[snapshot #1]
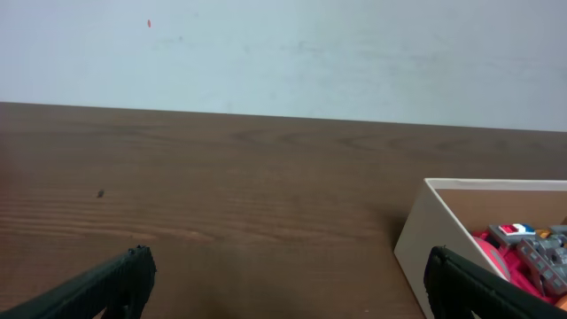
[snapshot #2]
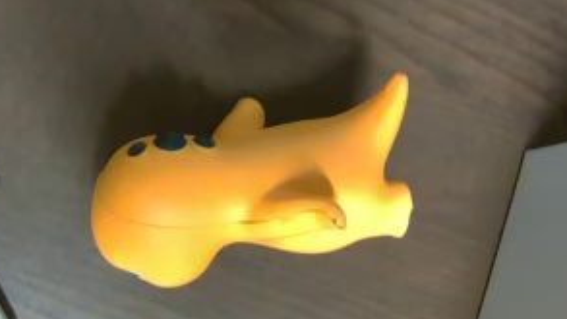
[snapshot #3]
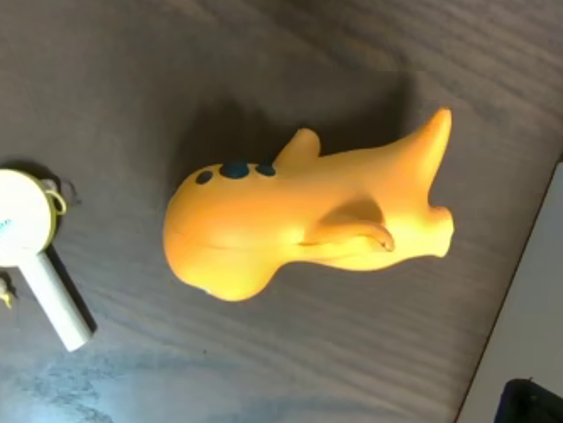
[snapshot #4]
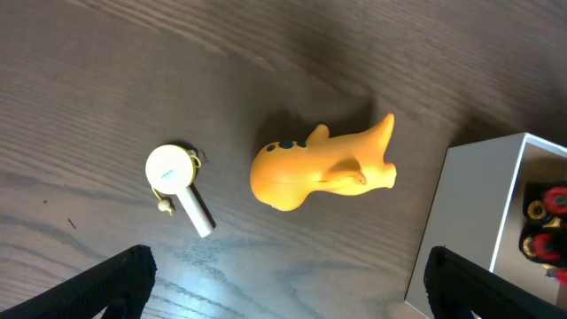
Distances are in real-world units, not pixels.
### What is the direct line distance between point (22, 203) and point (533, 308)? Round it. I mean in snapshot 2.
Roughly 10 inches in a straight line.

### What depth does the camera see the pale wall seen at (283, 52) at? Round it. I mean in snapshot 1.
Around 22 inches.

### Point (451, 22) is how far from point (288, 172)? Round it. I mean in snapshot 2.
roughly 6 inches

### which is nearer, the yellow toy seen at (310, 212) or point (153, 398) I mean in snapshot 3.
Looks like the yellow toy seen at (310, 212).

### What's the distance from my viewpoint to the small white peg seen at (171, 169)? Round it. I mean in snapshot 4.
11 inches from the camera.

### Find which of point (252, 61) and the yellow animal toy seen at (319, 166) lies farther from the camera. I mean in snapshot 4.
The farther one is point (252, 61).

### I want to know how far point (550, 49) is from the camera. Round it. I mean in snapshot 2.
Estimated at 15 inches.

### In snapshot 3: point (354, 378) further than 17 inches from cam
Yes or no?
no

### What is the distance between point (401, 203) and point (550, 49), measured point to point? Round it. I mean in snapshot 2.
Around 6 inches.

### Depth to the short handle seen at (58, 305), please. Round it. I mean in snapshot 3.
11 inches.

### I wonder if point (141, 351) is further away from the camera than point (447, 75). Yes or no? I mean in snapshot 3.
no

